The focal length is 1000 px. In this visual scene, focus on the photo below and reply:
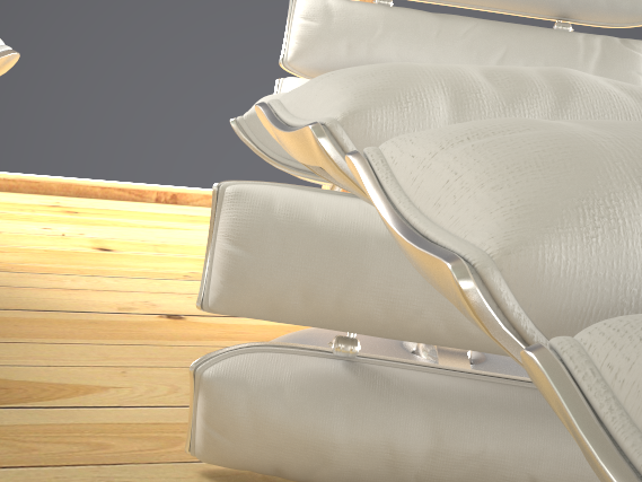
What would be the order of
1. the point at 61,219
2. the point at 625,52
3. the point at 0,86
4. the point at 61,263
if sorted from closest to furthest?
1. the point at 625,52
2. the point at 61,263
3. the point at 61,219
4. the point at 0,86

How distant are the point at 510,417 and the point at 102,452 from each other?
0.41m

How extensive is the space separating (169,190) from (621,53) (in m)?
1.40

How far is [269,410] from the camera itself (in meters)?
0.94

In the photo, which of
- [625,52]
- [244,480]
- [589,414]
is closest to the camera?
[589,414]

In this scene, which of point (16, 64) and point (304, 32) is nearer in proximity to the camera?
point (304, 32)

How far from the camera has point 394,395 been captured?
95cm

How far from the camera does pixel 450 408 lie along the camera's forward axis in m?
0.95

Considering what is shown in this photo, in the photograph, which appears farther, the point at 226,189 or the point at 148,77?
the point at 148,77

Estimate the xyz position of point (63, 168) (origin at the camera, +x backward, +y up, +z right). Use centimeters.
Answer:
(-246, 18, -64)

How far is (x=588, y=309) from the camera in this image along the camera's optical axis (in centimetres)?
30

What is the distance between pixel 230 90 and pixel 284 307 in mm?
1752

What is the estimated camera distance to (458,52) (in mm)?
1458

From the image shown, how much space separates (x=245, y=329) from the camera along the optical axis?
1544 mm

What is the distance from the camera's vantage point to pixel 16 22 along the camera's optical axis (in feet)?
7.68

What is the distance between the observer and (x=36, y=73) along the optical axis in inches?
94.0

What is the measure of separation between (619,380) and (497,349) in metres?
0.70

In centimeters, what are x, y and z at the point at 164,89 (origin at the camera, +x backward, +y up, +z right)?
(-251, 38, -40)

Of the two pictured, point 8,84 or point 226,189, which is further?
point 8,84

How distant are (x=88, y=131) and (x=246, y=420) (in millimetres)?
1662

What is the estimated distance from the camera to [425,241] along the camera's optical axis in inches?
12.6

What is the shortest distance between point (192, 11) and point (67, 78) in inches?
14.0

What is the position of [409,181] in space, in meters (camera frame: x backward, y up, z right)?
(-0.36, 0.02, 0.03)
